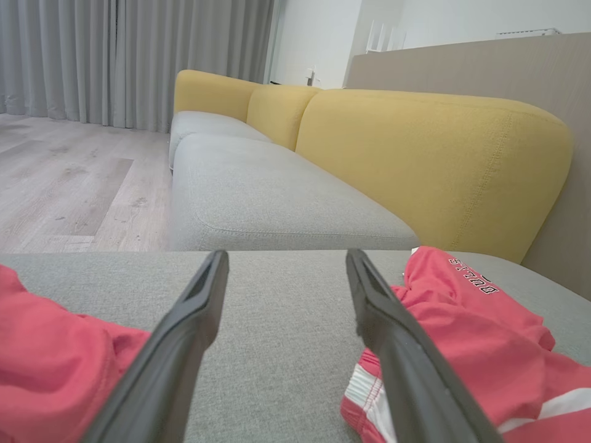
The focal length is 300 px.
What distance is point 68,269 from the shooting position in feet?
0.954

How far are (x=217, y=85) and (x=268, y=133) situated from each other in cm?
87.7

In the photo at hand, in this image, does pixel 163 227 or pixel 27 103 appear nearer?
pixel 163 227

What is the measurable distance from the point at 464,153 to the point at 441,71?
2.141 ft

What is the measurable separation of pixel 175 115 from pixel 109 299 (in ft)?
7.573

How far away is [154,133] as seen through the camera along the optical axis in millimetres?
3008

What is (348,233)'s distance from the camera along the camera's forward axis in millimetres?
643

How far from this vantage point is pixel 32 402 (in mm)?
122

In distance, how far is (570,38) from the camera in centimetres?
79.1

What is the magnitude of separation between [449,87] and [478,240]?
0.697 m

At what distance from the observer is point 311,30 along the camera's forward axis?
7.419ft

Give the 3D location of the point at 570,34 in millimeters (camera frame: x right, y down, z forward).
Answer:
(725, -493, 791)

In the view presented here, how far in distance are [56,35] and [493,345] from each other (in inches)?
150.35

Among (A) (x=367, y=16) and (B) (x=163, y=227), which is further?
(A) (x=367, y=16)

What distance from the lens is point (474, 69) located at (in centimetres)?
105.2

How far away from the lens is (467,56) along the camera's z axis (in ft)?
3.541

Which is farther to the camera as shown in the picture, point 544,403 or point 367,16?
point 367,16

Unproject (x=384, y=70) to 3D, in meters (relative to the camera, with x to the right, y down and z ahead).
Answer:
(0.433, -0.738, 1.507)

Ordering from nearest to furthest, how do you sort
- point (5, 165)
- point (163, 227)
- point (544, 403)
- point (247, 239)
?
point (544, 403)
point (247, 239)
point (163, 227)
point (5, 165)

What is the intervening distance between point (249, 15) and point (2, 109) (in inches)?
100.24

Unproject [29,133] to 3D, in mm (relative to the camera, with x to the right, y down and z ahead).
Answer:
(-1989, -662, 2148)

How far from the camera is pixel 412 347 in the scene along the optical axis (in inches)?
2.64

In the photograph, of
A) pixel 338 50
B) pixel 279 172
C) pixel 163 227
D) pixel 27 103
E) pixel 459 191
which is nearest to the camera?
pixel 459 191
